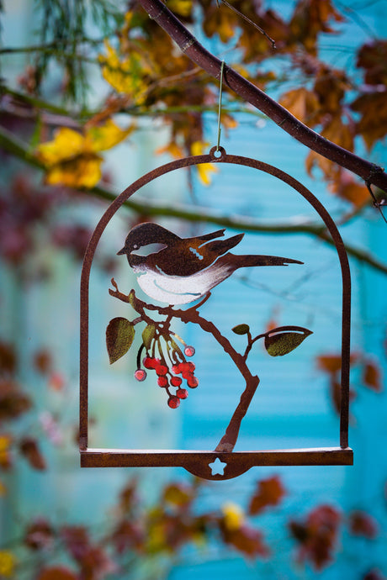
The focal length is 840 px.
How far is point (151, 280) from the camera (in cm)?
72.8
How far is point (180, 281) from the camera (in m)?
0.731
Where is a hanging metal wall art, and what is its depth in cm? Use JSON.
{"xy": [183, 304], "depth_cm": 78.2}
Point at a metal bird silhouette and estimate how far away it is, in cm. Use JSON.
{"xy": [186, 263], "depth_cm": 73.6}
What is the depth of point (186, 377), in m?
0.737
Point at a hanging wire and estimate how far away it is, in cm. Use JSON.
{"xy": [220, 105], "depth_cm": 69.6}
